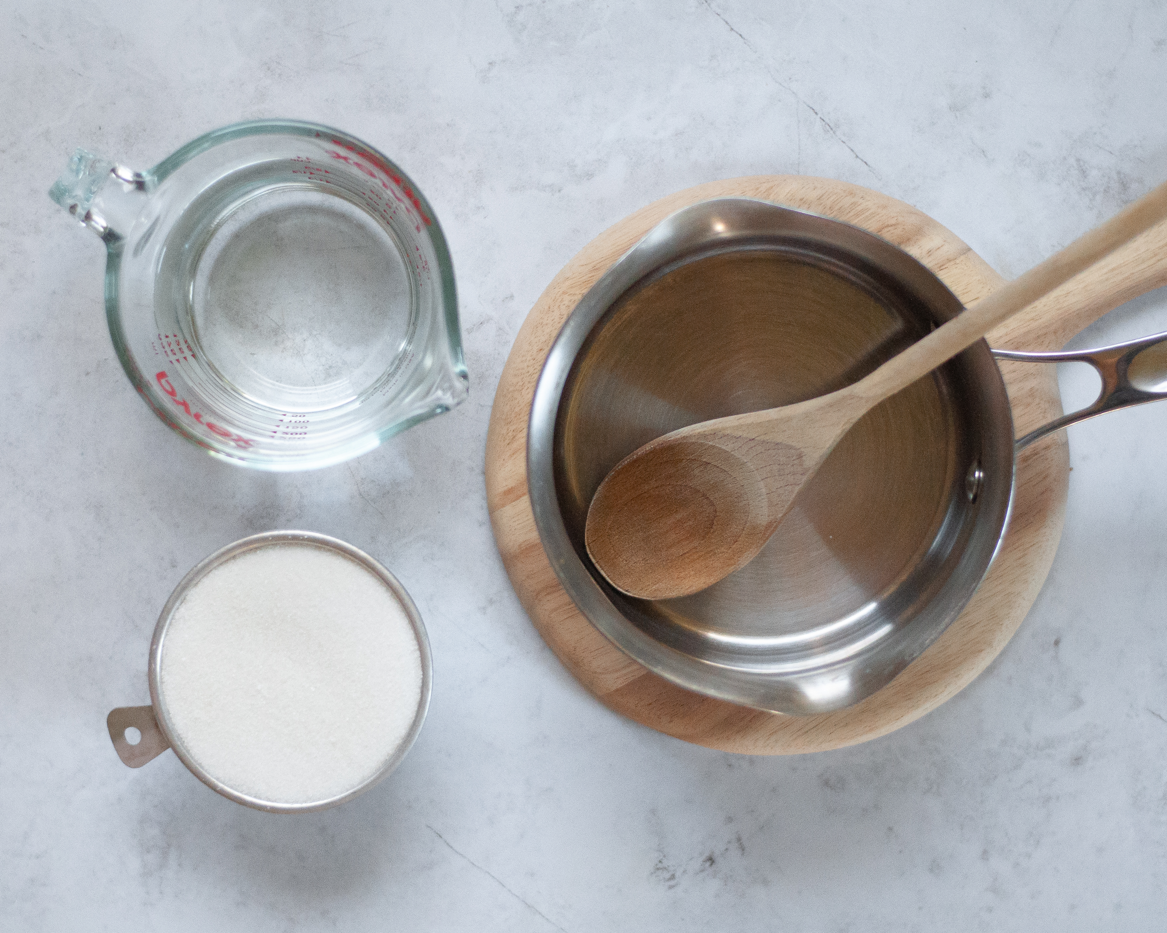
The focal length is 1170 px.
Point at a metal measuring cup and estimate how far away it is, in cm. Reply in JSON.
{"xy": [161, 720], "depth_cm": 36.4}
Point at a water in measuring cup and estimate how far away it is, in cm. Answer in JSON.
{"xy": [286, 290], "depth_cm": 38.3}
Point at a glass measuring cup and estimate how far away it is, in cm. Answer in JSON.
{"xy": [277, 292], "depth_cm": 38.3}
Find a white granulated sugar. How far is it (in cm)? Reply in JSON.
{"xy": [290, 674], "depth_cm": 37.0}
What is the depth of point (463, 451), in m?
0.392
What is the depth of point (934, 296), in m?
0.357
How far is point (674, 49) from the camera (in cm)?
39.9
